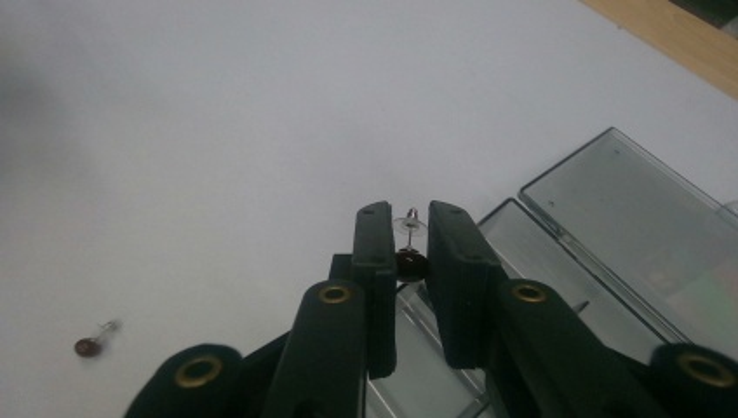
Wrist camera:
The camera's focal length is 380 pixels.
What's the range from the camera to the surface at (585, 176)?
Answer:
0.236 m
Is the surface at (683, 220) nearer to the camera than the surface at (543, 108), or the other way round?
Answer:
the surface at (683, 220)
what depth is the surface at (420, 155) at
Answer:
0.249 m
